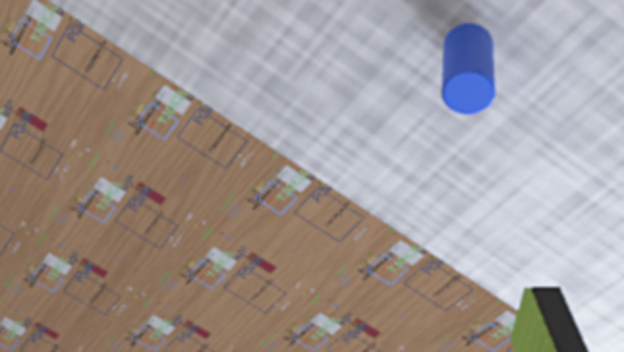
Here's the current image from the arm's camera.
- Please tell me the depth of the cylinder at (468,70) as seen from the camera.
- Around 0.3 meters.
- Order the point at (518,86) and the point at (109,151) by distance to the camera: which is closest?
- The point at (518,86).
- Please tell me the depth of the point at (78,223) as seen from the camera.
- Around 1.5 meters.
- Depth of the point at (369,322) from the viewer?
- Around 1.5 meters.
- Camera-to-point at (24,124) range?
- Around 1.3 meters.
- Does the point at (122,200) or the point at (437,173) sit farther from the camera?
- The point at (122,200).
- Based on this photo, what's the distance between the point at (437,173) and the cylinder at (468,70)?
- Around 0.1 meters.
